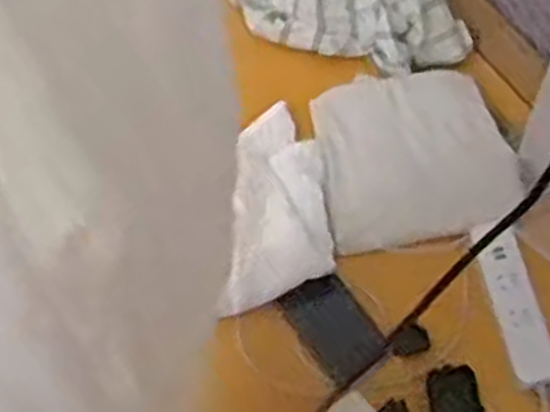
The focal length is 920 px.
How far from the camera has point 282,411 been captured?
3.091ft

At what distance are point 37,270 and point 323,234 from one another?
68.1 centimetres

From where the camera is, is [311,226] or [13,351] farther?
[311,226]

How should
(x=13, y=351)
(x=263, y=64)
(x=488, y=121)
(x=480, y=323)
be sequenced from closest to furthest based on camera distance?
(x=13, y=351)
(x=480, y=323)
(x=488, y=121)
(x=263, y=64)

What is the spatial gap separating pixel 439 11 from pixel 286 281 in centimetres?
38.4

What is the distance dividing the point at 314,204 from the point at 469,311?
0.697 ft

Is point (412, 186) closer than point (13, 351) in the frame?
No

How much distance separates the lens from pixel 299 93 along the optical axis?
45.04 inches

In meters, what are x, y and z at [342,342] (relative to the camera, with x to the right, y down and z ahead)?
(0.072, 0.145, 0.980)

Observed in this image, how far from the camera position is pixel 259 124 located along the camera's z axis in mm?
1094

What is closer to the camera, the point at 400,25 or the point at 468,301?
the point at 468,301

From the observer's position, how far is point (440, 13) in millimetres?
1113

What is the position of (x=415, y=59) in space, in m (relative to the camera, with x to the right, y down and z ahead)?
(0.167, -0.174, 1.108)

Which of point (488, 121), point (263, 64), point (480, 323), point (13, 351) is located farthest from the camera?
point (263, 64)

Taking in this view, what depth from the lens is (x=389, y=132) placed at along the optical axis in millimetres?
1076

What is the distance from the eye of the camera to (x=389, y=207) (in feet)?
3.475

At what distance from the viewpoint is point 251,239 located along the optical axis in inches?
39.63

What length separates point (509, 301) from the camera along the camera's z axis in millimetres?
957

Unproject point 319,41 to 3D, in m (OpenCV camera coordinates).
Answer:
(0.054, -0.198, 1.129)

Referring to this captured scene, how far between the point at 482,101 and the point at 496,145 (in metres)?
0.055

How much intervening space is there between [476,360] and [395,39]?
392 millimetres

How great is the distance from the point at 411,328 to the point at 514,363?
0.114m

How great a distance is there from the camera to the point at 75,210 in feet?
1.223
